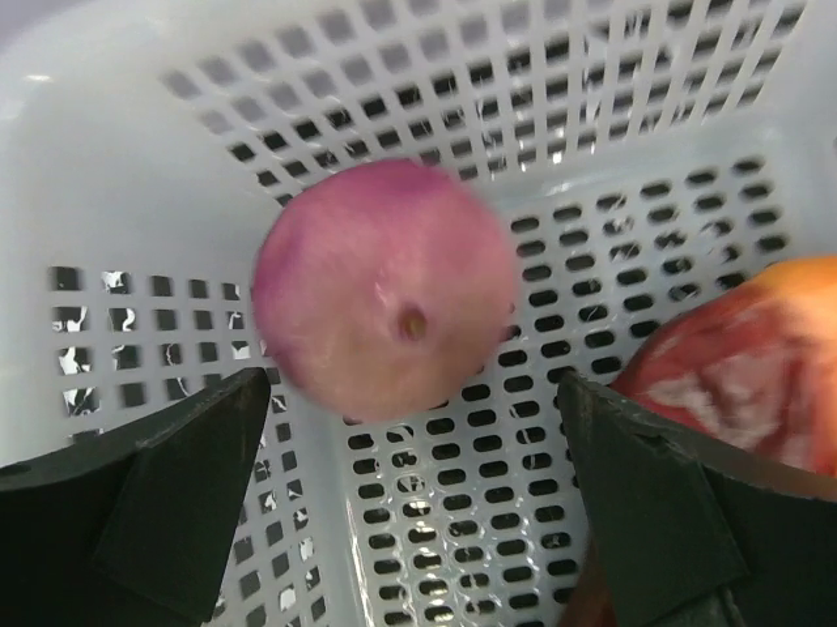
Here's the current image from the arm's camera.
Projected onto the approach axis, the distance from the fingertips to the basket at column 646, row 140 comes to 83 mm.
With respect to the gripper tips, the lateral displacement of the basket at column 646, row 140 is 82 mm right.
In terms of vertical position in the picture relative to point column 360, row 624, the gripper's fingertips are further up.
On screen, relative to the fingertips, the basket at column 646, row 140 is higher.
